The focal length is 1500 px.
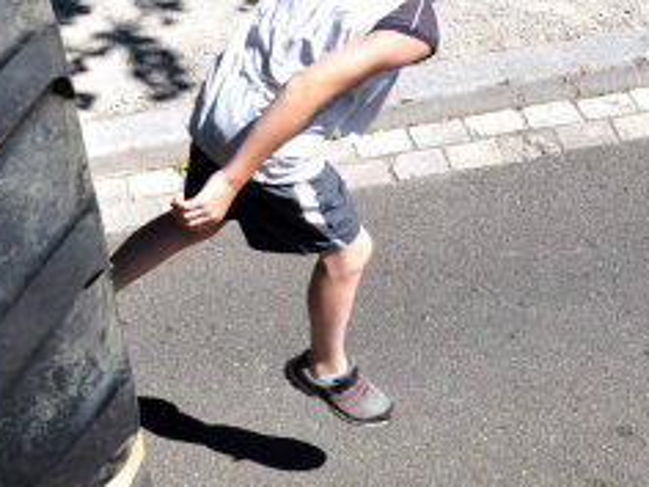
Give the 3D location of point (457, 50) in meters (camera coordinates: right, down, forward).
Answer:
(0.52, -0.76, 6.03)

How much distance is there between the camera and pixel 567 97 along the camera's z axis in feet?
19.6

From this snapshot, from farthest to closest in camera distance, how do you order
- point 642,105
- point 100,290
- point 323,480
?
1. point 642,105
2. point 323,480
3. point 100,290

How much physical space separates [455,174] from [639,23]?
44.5 inches

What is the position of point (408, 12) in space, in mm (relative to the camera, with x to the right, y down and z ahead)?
(211, -585, 3835)

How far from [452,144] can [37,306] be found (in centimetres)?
366

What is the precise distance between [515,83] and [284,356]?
168 centimetres

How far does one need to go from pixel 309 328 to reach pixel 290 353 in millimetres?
100

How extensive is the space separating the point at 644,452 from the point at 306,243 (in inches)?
45.4

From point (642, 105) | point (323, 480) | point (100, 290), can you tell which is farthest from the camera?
point (642, 105)

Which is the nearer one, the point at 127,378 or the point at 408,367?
the point at 127,378

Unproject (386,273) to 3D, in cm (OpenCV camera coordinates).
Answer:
(20, 10, 512)

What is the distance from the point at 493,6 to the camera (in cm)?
626

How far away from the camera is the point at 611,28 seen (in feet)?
20.1

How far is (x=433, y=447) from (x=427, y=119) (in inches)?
68.4

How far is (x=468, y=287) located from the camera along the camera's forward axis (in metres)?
5.04

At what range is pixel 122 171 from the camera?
222 inches

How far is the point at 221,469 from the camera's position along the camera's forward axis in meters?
4.46

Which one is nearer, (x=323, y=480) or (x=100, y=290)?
(x=100, y=290)

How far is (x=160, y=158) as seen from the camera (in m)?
5.67

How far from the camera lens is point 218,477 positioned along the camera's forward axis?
4436mm

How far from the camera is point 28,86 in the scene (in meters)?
2.20
